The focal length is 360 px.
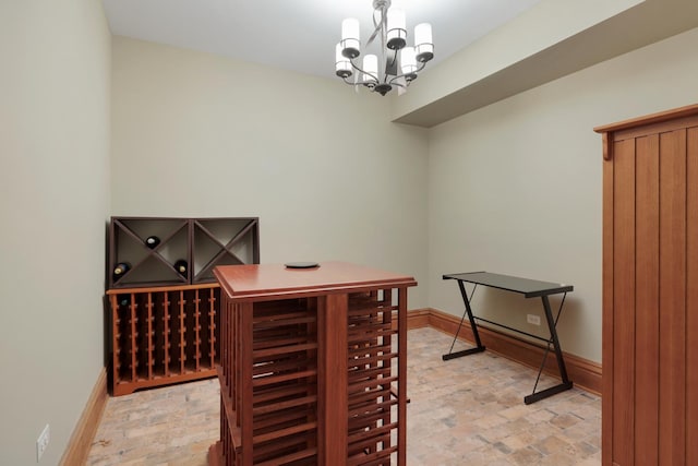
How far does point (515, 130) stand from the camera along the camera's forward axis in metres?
3.47

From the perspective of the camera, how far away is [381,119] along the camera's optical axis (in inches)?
170

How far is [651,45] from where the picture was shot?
2.47 meters

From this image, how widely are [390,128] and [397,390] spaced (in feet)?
11.3

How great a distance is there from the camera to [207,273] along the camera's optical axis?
129 inches

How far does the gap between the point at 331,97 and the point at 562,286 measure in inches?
116

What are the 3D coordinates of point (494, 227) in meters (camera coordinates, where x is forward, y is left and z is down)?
(3.69, -1.50, -0.06)

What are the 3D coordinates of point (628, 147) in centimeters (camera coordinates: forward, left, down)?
(169, -133, -40)

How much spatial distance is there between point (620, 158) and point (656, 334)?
827 millimetres

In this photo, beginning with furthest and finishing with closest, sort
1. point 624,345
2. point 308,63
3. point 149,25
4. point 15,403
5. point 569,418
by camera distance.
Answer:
point 308,63
point 149,25
point 569,418
point 624,345
point 15,403

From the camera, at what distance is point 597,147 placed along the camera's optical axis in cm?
281

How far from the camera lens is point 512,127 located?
3502mm

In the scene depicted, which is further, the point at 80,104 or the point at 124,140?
the point at 124,140

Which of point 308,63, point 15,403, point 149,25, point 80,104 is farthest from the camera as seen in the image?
point 308,63

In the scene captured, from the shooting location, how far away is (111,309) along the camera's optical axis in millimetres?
2842

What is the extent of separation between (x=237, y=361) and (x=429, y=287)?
11.8 ft

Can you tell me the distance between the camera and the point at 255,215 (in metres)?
3.61

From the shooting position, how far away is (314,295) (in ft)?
4.34

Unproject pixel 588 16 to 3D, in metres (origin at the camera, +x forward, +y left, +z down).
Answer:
(2.28, -1.53, -1.38)

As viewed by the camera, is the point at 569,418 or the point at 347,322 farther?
the point at 569,418

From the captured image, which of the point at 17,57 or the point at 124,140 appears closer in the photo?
the point at 17,57

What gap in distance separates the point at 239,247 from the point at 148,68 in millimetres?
1782

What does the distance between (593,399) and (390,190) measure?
279cm
